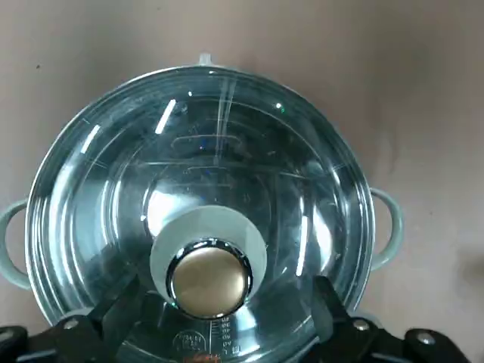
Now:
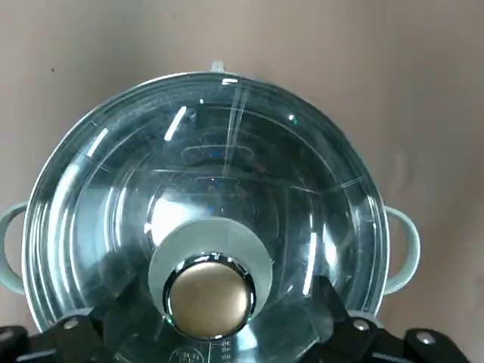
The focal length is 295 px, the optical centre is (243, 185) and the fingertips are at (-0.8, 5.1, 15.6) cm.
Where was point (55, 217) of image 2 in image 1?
[55, 213]
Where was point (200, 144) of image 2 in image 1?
[190, 134]
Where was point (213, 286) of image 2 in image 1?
[212, 269]
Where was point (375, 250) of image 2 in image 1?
[362, 230]
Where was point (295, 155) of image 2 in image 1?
[283, 143]
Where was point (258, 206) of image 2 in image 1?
[249, 193]
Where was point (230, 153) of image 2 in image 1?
[220, 142]
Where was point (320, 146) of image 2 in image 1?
[307, 133]
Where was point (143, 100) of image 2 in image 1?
[134, 95]
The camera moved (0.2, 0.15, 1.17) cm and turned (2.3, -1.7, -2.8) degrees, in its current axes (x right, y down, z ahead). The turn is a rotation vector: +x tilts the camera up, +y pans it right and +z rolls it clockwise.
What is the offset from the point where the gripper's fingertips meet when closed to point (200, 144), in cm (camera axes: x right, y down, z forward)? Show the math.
Same point in image 1: (190, 134)
Lens distortion: small
Corrected for the turn = (190, 134) rotated by (-2.3, 1.7, 2.8) degrees = (202, 144)
Shift in x = 202 - 200 = 2 px, too small to triangulate
Estimated depth: about 20.8 cm
Right of the camera = (x - centre x) * depth / focal length = (200 - 243) * 20.8 / 295 = -3.0 cm
Down from the camera = (y - centre y) * depth / focal length = (144 - 185) * 20.8 / 295 = -2.9 cm
From the fingertips = (right, down, depth) - fingertips = (-3.0, -2.9, 20.8) - (-0.8, 5.1, 15.6) = (-2.2, -8.0, 5.2) cm
If I closed now, would that point be between the fingertips? no
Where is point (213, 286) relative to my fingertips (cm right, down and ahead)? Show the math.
Same point in image 1: (212, 269)
Lens distortion: small
Corrected for the turn = (212, 269) rotated by (-2.3, 1.7, 2.8) degrees = (216, 280)
Shift in y = 280 - 286 = -6 px, too small to triangulate
Estimated depth: about 13.0 cm
Right of the camera = (x - centre x) * depth / focal length = (213 - 243) * 13.0 / 295 = -1.3 cm
Down from the camera = (y - centre y) * depth / focal length = (286 - 185) * 13.0 / 295 = 4.5 cm
From the fingertips = (right, down, depth) - fingertips = (-1.3, 4.5, 13.0) - (-0.8, 5.1, 15.6) = (-0.5, -0.6, -2.6) cm
If I closed now, would that point be between the fingertips? maybe
